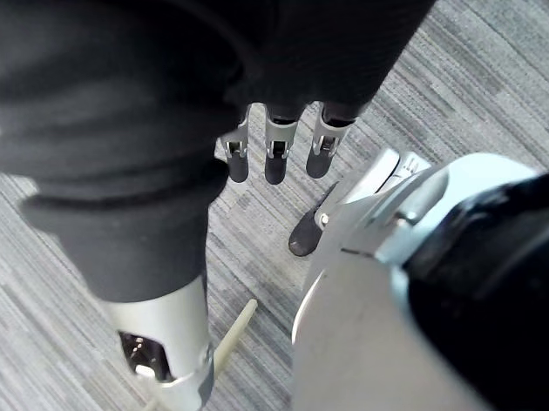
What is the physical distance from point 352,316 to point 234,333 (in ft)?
1.622

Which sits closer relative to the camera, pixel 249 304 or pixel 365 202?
pixel 365 202

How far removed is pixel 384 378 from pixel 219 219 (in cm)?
56.6

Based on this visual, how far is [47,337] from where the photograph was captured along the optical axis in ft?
2.545

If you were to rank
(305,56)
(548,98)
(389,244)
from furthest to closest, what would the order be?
(548,98) → (389,244) → (305,56)

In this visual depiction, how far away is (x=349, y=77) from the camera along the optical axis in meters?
0.064

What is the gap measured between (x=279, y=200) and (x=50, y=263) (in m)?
0.714

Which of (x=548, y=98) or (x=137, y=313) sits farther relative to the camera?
(x=548, y=98)

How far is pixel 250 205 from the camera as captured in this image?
23.64 inches

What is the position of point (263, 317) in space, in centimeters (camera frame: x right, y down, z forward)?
(-2.5, 26.6, 61.2)

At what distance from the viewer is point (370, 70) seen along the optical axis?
6.3 cm

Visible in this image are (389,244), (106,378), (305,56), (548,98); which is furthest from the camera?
(106,378)

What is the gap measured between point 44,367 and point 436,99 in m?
1.308

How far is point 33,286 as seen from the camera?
771mm

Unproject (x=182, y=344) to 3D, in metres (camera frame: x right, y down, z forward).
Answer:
(-0.026, 0.040, 0.073)

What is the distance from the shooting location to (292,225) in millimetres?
584

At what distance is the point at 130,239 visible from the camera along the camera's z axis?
55 millimetres

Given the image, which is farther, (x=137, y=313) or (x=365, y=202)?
(x=365, y=202)

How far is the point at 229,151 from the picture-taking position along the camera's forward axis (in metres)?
0.142

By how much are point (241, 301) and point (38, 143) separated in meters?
0.629

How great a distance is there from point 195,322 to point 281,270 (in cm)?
53.5

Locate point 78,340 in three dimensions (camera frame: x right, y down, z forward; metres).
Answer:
(-0.583, 0.404, 0.746)

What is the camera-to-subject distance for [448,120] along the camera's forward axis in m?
0.519
